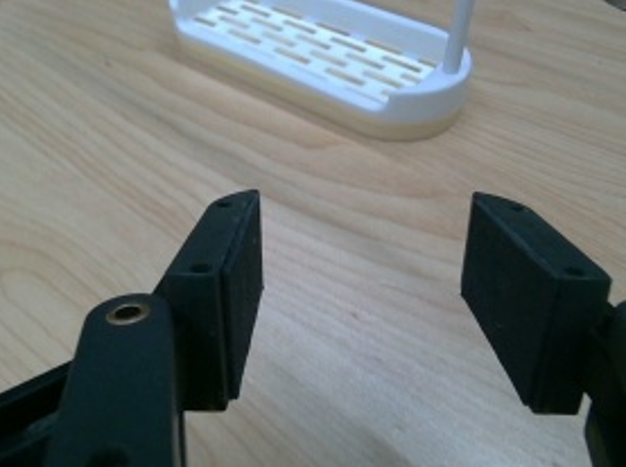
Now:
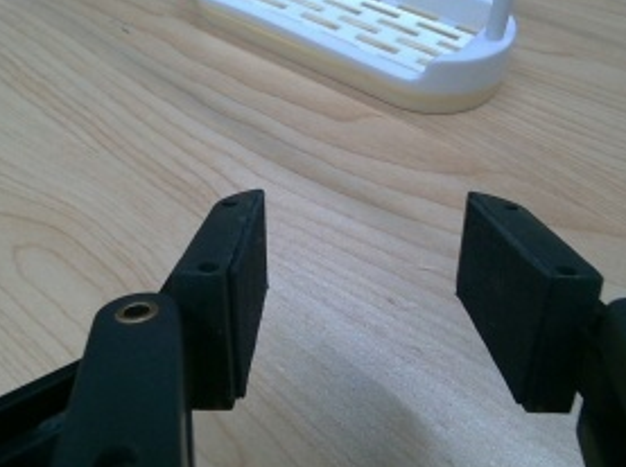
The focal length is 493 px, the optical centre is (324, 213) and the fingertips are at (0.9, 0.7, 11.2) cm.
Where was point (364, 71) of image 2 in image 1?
[333, 102]
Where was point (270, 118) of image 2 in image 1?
[244, 146]
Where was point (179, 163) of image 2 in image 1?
[158, 190]
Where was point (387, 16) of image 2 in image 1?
[354, 51]
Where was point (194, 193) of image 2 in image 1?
[172, 218]
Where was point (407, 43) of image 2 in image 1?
[373, 76]
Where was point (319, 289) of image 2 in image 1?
[288, 305]
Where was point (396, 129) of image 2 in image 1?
[362, 156]
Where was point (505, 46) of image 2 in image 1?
[461, 78]
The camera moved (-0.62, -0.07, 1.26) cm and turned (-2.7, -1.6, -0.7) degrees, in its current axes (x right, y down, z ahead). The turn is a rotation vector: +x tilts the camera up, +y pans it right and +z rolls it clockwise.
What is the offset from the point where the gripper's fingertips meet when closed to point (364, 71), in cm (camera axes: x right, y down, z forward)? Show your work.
Match in image 1: (333, 102)
Lens distortion: small
Without the rotation = (333, 102) rotated by (2.7, 1.6, 0.7) degrees = (348, 77)
Parallax in x = 348 − 364 = -16 px
Pixels from centre = 348 − 324 = 24 px
Depth = (focal length × move right − pixels from centre × move ahead) / parallax = (493 × (-0.62) − 24 × 1.26) / (-16) = (-305.66 − 30.24) / (-16) = -335.9 / (-16) = 21.0 cm
Right of the camera = (x − centre x) × depth / focal length = (364 − 324) × 21.0 / 493 = 1.7 cm
Down from the camera = (y − centre y) × depth / focal length = (71 − 213) × 21.0 / 493 = -6.0 cm
From the fingertips = (right, down, depth) − fingertips = (1.7, -6.0, 21.0) − (0.9, 0.7, 11.2) = (0.8, -6.7, 9.8) cm
Between the fingers? no
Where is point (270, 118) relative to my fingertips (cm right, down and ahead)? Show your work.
Match in image 1: (244, 146)
Lens distortion: small, but the point shifts too little to triangulate reliably
Depth ≈ 20.3 cm
Right of the camera = (x − centre x) × depth / focal length = (270 − 324) × 20.3 / 493 = -2.2 cm
Down from the camera = (y − centre y) × depth / focal length = (118 − 213) × 20.3 / 493 = -3.9 cm
From the fingertips = (right, down, depth) − fingertips = (-2.2, -3.9, 20.3) − (0.9, 0.7, 11.2) = (-3.1, -4.6, 9.1) cm
Between the fingers? no
